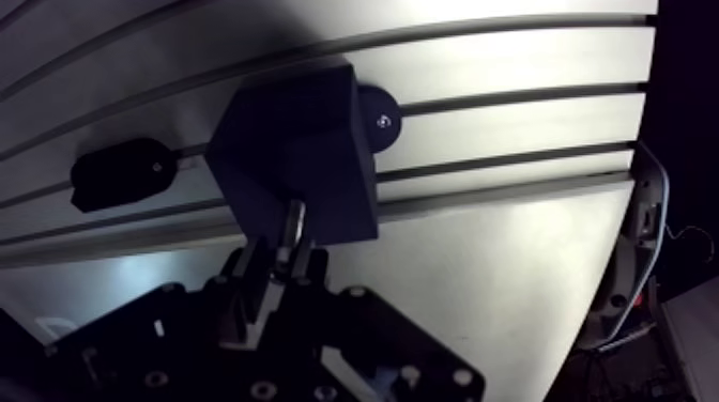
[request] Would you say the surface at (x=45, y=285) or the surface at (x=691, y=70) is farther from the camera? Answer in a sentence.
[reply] I'd go with the surface at (x=691, y=70).
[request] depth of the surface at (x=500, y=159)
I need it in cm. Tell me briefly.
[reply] About 27.7cm.
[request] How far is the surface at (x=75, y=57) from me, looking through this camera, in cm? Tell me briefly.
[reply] 21.8cm, roughly.
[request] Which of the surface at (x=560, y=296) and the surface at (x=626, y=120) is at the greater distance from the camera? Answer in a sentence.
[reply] My answer is the surface at (x=560, y=296).
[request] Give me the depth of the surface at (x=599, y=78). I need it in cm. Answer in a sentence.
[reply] That's 22.3cm.
